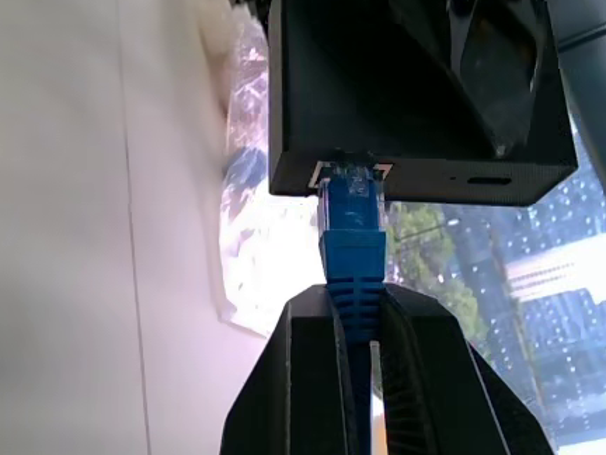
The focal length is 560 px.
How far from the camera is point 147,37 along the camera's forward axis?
41.5 cm

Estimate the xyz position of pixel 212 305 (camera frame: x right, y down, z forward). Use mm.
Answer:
(-61, 52, 365)

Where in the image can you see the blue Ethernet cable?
[354, 235]

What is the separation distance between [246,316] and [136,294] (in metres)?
0.115

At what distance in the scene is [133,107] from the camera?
14.49 inches

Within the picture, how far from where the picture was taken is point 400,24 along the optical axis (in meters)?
0.109

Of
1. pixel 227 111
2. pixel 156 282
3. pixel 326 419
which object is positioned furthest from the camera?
pixel 227 111

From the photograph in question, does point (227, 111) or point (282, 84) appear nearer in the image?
point (282, 84)

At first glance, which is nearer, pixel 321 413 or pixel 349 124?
pixel 321 413

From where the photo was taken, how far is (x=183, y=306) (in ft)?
1.094

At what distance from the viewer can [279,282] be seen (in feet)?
1.443

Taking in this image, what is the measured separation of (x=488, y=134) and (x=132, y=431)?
21.3 centimetres

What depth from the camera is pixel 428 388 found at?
6.6 centimetres

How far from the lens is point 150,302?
30.4 cm

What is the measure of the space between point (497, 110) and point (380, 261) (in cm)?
3.5

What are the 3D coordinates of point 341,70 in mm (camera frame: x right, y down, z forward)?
(7, -29, 108)

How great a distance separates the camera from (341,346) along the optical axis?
76 mm

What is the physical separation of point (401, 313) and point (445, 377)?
0.015 meters
